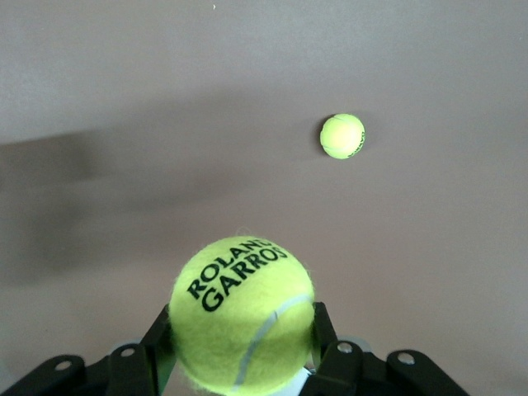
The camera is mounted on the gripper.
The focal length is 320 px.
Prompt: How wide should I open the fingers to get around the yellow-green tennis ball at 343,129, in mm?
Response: about 64 mm

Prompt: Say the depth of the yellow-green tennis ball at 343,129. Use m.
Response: about 0.464 m

